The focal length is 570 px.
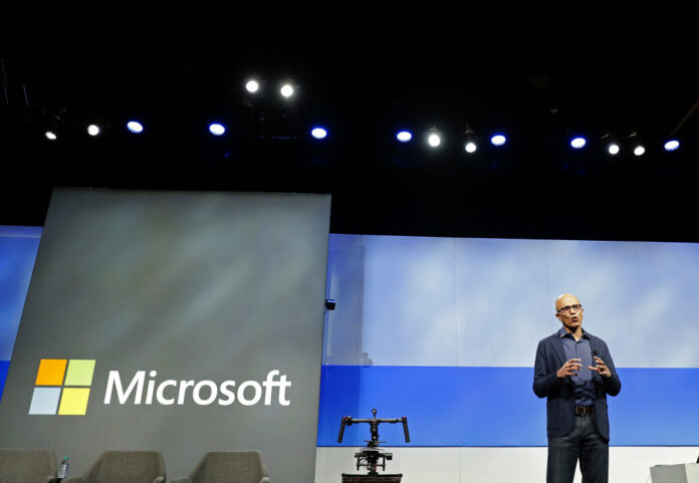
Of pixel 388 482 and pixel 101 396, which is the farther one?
pixel 101 396

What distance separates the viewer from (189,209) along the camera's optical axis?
591 centimetres

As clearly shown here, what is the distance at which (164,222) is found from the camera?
5.85 metres

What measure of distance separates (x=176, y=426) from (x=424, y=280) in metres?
3.15

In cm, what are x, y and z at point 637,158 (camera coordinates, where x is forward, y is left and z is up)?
(575, -289, 84)

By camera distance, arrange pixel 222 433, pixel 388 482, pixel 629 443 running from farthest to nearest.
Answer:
pixel 629 443, pixel 222 433, pixel 388 482

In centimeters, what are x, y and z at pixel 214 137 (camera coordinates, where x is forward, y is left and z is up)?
(577, 136, 105)

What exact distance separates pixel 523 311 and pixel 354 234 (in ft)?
7.12

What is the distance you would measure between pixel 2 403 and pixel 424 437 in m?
4.07

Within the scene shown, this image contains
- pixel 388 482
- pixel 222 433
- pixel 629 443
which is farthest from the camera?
pixel 629 443

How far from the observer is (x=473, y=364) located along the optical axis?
6379 mm

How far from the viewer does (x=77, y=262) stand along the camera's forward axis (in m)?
5.67

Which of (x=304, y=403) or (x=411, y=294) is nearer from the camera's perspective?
(x=304, y=403)

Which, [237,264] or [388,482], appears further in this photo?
[237,264]

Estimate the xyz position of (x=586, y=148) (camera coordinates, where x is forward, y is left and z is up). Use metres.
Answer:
(5.73, -2.37, 0.94)

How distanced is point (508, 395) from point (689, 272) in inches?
107

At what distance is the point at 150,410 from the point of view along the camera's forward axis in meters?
5.16

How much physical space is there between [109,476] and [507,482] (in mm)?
3821

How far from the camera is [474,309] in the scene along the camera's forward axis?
6.62m

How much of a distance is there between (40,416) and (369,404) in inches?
124

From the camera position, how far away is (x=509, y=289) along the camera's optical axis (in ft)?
22.0

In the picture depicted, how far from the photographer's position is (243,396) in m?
5.21

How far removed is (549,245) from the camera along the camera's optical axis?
271 inches
